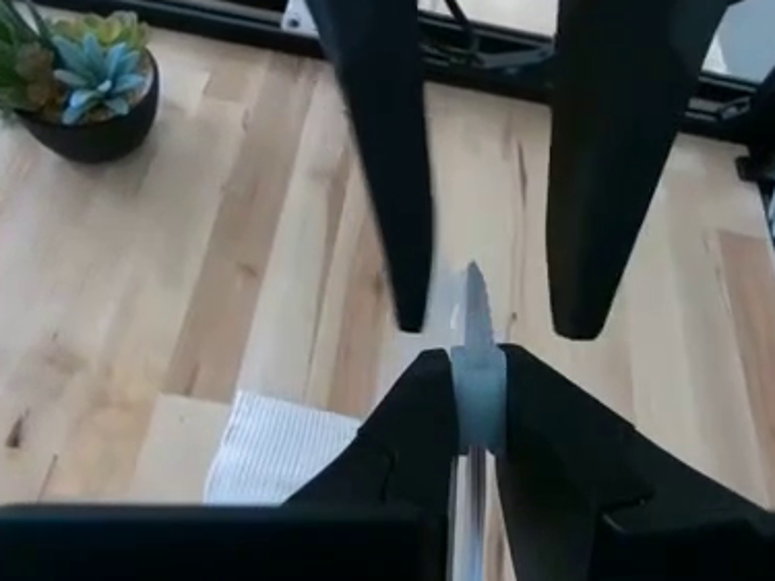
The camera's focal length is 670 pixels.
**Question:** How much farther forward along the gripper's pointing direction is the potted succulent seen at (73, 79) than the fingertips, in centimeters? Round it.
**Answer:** Close to 33 cm.

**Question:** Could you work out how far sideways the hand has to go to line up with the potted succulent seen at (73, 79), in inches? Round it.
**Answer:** Something like 9 in left.

